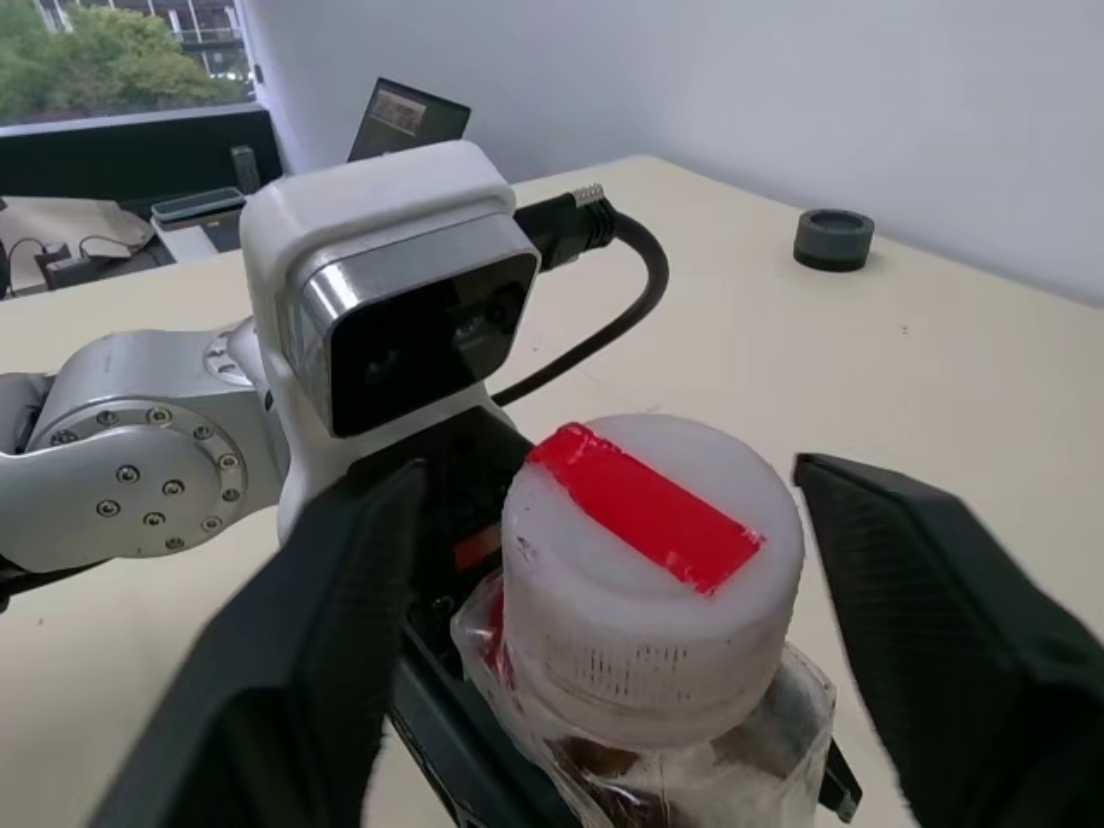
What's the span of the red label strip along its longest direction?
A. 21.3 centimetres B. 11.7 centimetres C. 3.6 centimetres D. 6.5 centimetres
C
